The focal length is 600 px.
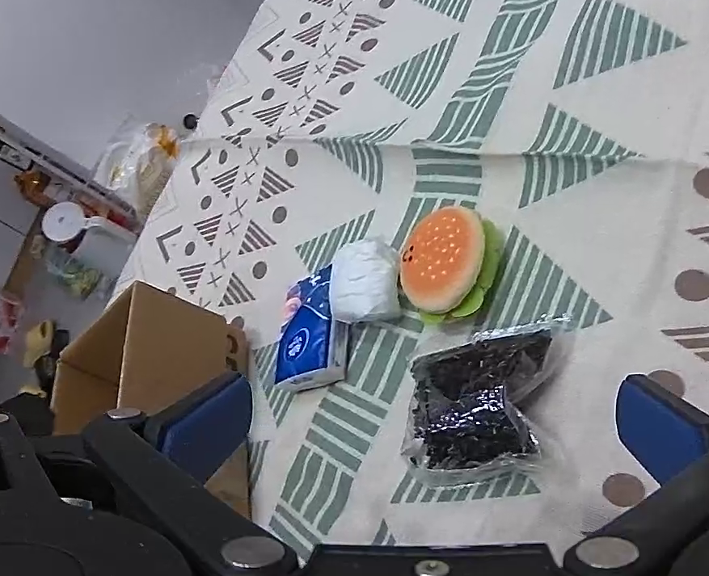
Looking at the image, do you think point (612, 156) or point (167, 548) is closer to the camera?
point (167, 548)

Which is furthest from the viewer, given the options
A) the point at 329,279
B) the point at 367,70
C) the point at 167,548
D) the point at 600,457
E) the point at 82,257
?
the point at 82,257

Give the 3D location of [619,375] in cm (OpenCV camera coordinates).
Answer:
(11.2, 3.9, 24.0)

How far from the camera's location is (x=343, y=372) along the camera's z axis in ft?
1.139

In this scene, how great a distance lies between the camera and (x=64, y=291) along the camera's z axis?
6.552 feet

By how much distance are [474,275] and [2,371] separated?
251.8 centimetres

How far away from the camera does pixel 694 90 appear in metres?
0.257

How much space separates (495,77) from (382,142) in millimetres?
84

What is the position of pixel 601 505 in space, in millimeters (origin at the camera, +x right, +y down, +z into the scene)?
(98, 92, 222)

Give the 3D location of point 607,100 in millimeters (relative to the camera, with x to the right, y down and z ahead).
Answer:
(132, -98, 287)

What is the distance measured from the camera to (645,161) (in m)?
0.251

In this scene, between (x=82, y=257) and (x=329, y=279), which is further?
(x=82, y=257)

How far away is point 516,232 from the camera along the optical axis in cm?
30.4

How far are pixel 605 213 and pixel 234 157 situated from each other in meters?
0.370

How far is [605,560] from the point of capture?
0.181ft

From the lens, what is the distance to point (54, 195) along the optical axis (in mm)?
1804

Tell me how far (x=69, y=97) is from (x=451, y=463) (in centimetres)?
143.3

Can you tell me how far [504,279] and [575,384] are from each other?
0.234ft

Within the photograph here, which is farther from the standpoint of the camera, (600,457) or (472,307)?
(472,307)

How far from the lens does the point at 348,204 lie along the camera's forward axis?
41.7cm

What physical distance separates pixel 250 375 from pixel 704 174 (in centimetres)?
32.4

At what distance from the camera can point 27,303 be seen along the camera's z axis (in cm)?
226.1

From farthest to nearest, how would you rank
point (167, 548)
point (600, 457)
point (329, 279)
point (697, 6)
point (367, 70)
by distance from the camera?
point (367, 70), point (329, 279), point (697, 6), point (600, 457), point (167, 548)
